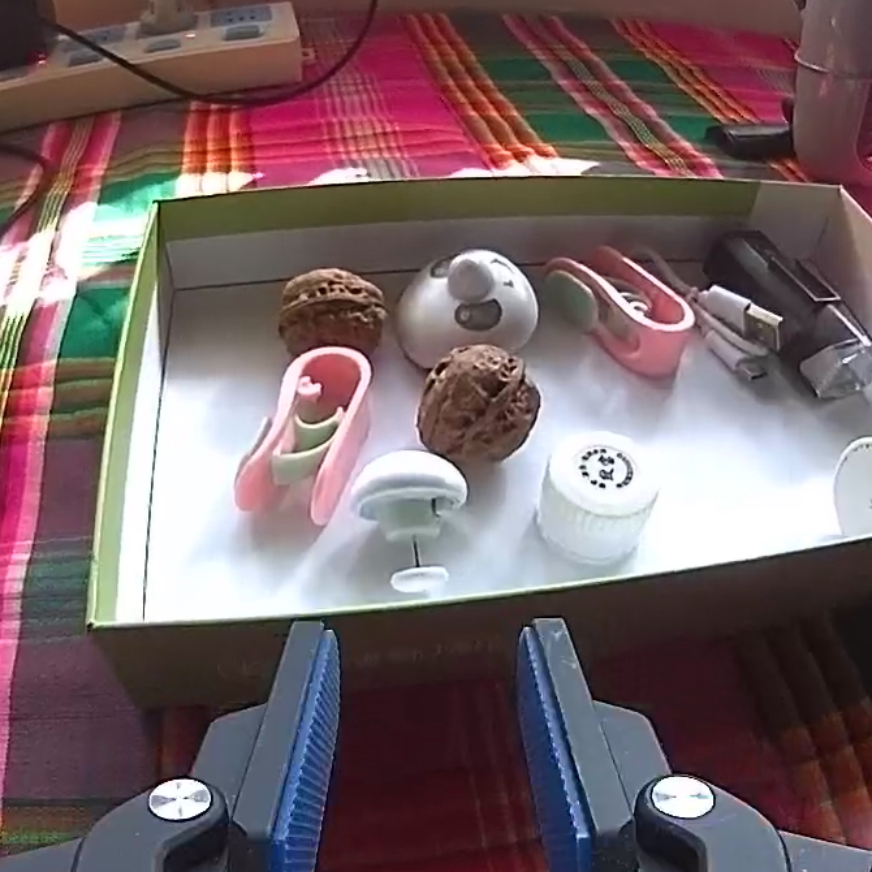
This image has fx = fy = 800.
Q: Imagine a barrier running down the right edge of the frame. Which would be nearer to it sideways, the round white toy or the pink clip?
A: the round white toy
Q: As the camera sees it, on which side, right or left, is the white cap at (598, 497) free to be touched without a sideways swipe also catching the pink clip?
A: right
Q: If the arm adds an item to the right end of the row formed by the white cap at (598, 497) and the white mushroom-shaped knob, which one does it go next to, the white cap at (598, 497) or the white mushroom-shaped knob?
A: the white cap
